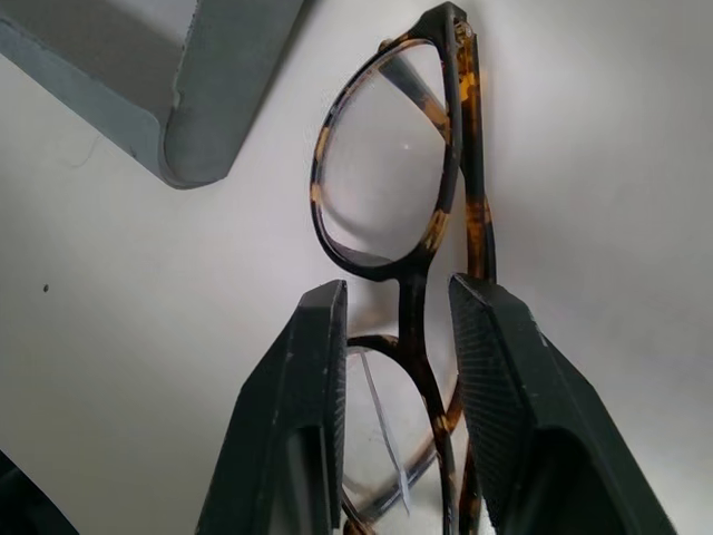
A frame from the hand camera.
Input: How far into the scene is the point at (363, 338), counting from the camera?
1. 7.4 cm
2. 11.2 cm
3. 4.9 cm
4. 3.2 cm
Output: 2
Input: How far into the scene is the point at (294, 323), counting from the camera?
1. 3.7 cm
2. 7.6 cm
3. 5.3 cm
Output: 2
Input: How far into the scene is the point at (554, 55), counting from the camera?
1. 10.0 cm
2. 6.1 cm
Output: 1
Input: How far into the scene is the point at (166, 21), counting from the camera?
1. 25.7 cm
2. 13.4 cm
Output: 2
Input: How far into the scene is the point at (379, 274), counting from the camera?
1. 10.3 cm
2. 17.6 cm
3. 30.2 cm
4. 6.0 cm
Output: 1
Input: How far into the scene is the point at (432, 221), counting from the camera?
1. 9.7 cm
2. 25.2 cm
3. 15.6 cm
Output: 1
